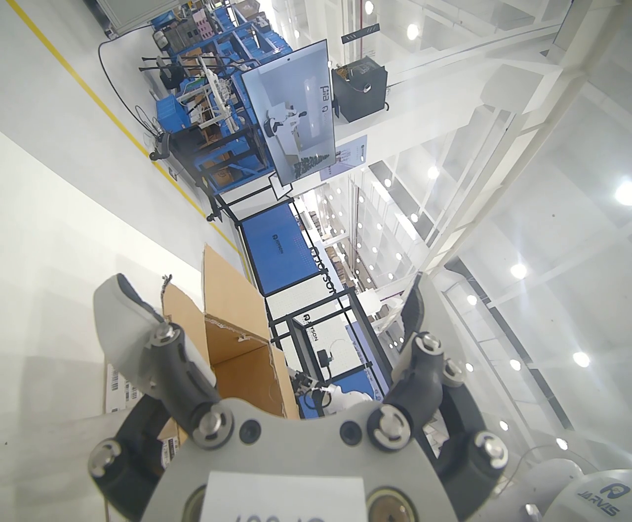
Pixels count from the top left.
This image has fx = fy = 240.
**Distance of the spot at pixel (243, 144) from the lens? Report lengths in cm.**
286.7cm, roughly.

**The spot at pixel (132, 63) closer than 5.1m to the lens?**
Yep.

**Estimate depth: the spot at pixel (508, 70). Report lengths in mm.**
The spot at pixel (508, 70) sits about 3473mm away.

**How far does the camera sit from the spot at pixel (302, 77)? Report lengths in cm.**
Estimated at 216.7cm.

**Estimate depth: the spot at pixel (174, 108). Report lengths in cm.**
268.7cm or so.

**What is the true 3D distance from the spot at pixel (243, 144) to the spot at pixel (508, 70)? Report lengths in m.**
About 4.460m.

